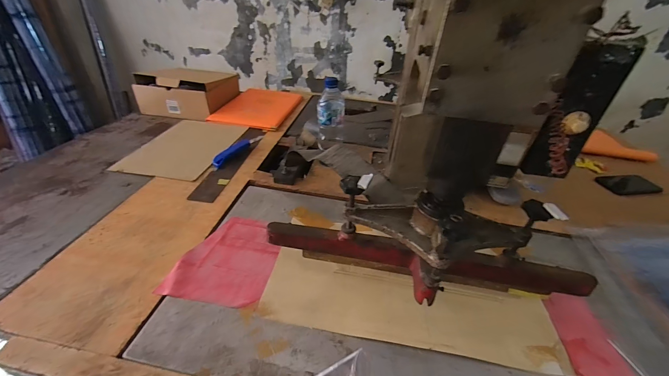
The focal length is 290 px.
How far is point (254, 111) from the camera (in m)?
1.060
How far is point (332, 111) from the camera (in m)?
0.692
